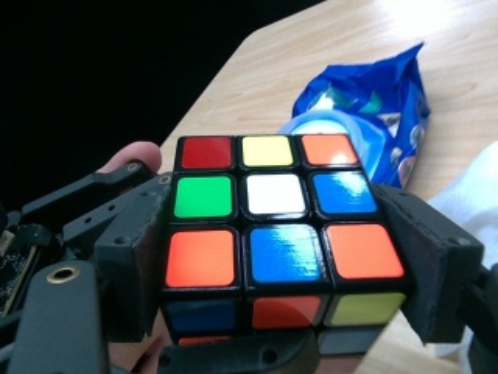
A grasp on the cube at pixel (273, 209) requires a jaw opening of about 56mm.
